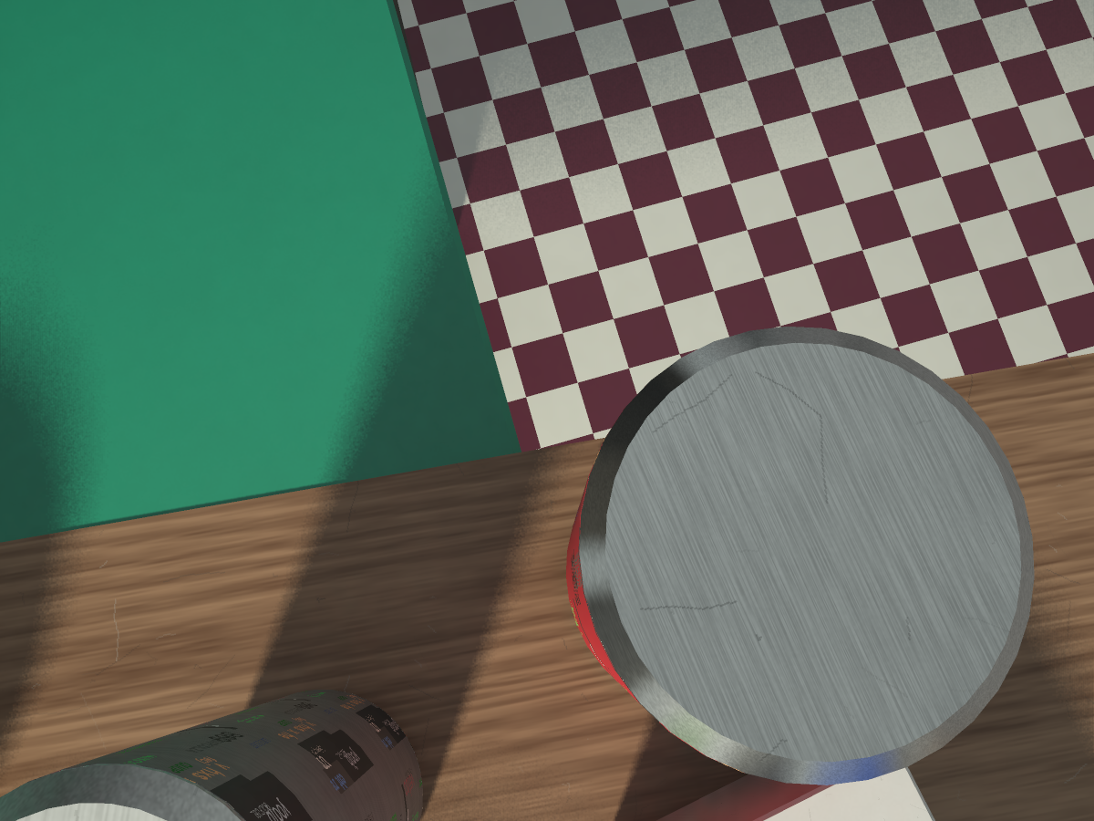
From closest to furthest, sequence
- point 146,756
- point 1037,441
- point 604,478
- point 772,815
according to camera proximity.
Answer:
1. point 146,756
2. point 604,478
3. point 772,815
4. point 1037,441

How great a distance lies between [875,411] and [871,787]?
9.9cm

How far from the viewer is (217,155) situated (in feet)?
0.941

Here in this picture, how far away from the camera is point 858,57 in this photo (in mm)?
1160

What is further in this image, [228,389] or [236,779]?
[228,389]

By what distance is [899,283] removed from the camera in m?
1.103

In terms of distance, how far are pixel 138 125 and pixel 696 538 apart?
0.224m

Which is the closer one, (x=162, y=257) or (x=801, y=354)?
(x=801, y=354)

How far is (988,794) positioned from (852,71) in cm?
106.6

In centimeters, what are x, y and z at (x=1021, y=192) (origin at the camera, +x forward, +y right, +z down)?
(112.5, 55.0, -25.2)

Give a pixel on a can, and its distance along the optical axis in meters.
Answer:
(803, 556), 0.154 meters

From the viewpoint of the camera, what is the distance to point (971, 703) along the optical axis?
0.493 ft

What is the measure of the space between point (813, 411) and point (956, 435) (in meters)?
0.023

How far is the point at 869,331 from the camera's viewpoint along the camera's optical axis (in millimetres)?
1091

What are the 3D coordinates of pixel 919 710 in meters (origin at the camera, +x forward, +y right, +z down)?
(0.149, 0.057, 0.046)

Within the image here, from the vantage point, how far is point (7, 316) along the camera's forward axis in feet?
0.908

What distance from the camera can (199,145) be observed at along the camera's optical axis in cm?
28.8

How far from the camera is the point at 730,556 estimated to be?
0.504 ft
